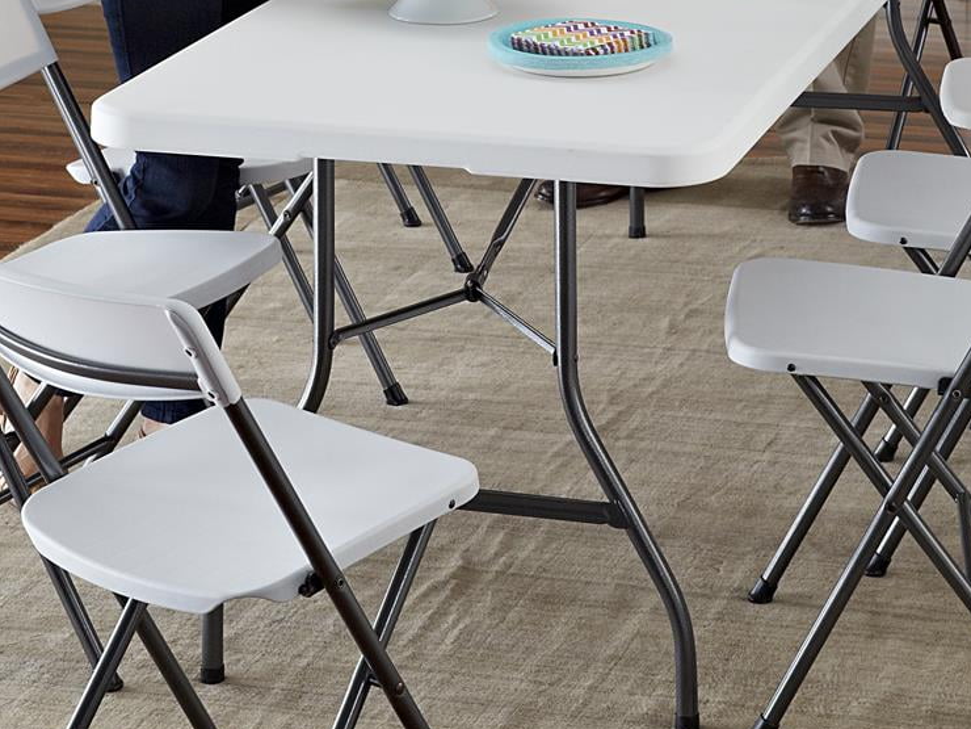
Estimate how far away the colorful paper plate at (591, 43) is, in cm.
305.5
